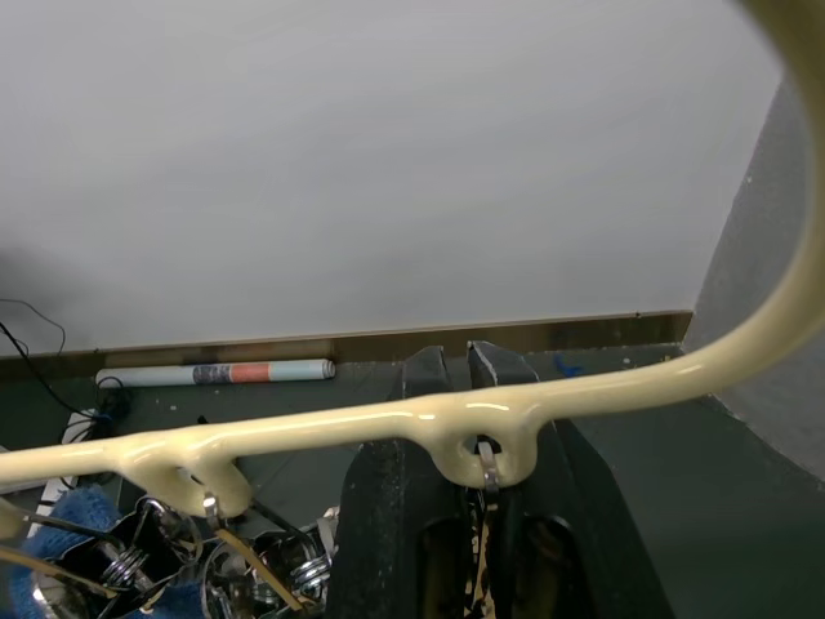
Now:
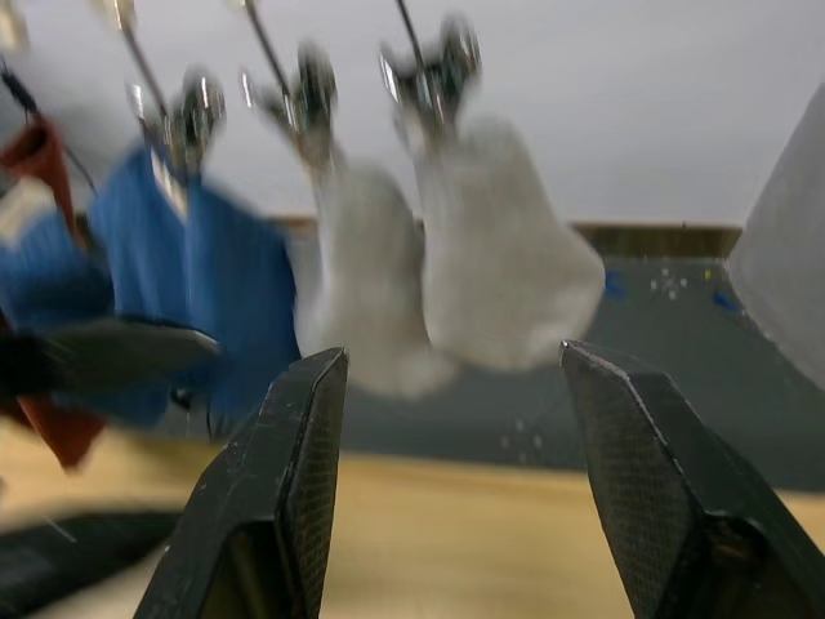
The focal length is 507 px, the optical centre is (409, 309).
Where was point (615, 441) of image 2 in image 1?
on the gripper
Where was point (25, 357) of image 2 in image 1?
out of view
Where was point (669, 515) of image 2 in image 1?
on the gripper
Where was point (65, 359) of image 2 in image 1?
out of view
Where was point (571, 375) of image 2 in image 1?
on the gripper
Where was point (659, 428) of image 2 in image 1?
on the gripper
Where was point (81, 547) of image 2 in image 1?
out of view
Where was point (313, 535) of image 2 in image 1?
on the gripper
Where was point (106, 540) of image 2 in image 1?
out of view
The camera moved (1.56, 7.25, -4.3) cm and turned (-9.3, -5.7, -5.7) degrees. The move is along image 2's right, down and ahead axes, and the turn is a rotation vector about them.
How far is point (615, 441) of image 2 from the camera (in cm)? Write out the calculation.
In image 1: it moves with the camera, so can't triangulate
Estimated depth ≈ 7.7 cm
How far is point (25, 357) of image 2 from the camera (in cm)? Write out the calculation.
In image 1: out of view, so can't triangulate
Estimated depth ≈ 15.0 cm
